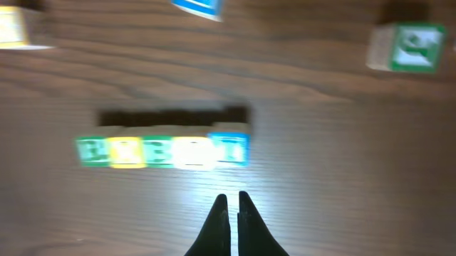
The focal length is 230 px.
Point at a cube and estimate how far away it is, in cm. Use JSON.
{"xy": [406, 47], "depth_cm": 15.6}
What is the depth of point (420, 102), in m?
0.19
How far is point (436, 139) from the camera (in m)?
0.20
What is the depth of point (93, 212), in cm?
26.6
